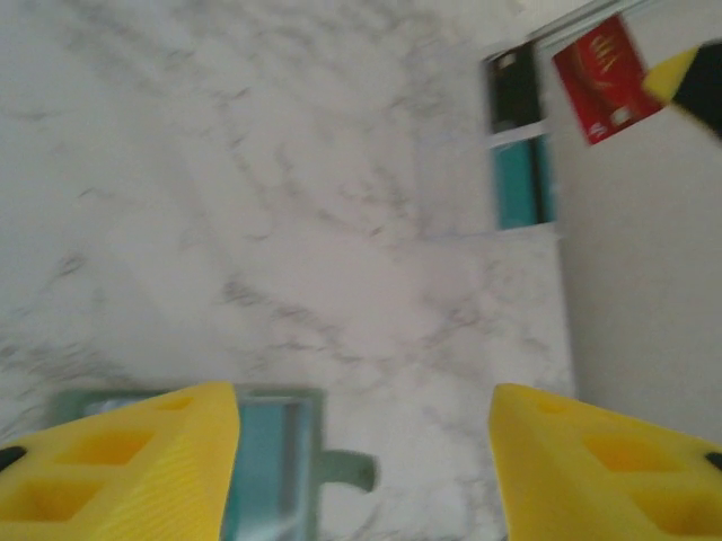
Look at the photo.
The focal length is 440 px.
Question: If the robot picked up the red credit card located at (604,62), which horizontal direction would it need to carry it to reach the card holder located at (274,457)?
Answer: left

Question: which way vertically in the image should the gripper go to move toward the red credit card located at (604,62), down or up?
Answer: up

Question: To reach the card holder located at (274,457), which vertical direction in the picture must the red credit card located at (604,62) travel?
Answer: down

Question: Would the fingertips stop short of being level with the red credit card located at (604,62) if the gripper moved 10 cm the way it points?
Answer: yes

